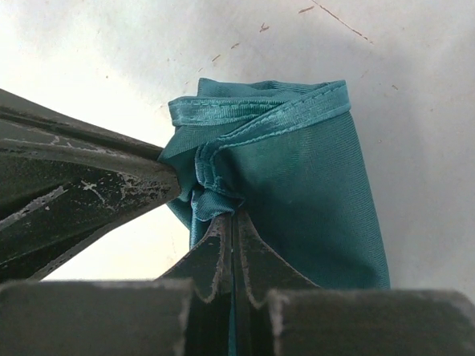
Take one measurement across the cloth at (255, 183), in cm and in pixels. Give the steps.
Physical span: about 6.6 cm
Edge pixels: (179, 182), (369, 185)
Span in the image = sqrt((369 - 179)^2 + (185 - 182)^2) = 190 px
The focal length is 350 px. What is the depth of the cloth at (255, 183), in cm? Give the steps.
Depth = focal length * physical span / span in the image = 350 * 6.6 / 190 = 12.2 cm
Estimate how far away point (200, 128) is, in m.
0.111
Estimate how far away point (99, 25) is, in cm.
20.7
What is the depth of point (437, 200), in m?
0.115
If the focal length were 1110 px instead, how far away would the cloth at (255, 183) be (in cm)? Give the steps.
Depth = focal length * physical span / span in the image = 1110 * 6.6 / 190 = 38.6 cm
